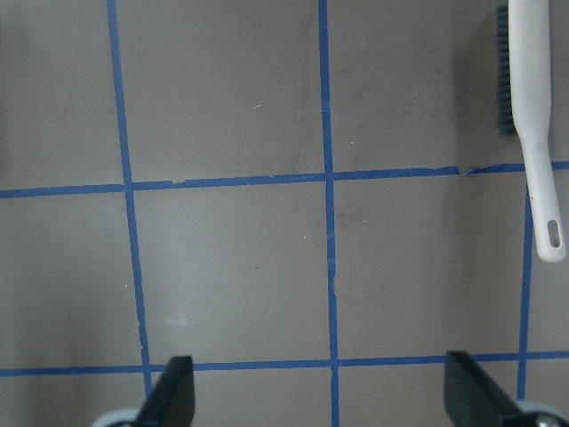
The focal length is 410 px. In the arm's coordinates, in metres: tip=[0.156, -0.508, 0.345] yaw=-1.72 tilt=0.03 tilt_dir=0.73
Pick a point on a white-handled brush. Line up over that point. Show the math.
White-handled brush: pixel (524, 79)
Spot straight below the gripper: (305, 238)
Gap right in the image: about 0.224 m
Gap up in the image: about 0.169 m
Image right, in the arm's axes = (cos(yaw), sin(yaw)) = (cos(-1.72), sin(-1.72)) = (-0.149, -0.989)
Image up, in the arm's axes = (-sin(yaw), cos(yaw)) = (0.989, -0.149)
Move = gap right * image right + gap up * image up = 0.224 * (-0.149, -0.989) + 0.169 * (0.989, -0.149) = (0.134, -0.247) m
Goal = tip + move = (0.156, -0.508) + (0.134, -0.247) = (0.290, -0.755) m
Length of the move = sqrt(0.134^2 + (-0.247)^2) = 0.281 m
Lined up before the move (within 0.02 m)? 0.281 >= 0.02, so no
